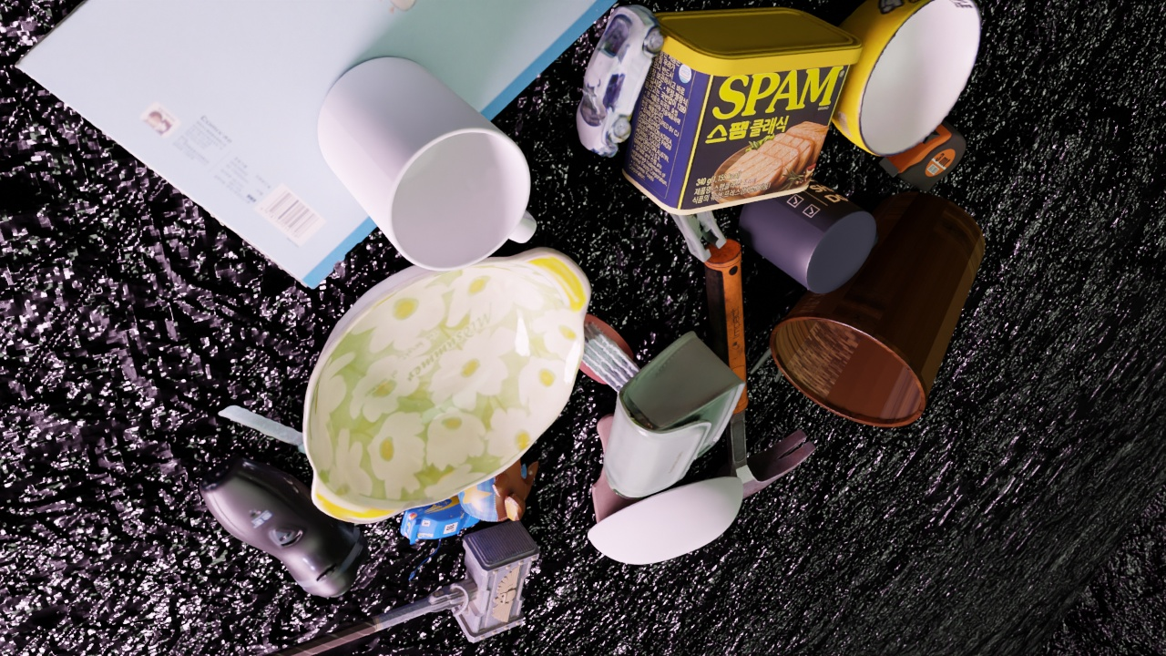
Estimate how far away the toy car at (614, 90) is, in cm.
49.7
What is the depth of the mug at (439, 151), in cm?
42.9
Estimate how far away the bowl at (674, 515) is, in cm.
75.8
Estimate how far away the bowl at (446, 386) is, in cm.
53.6
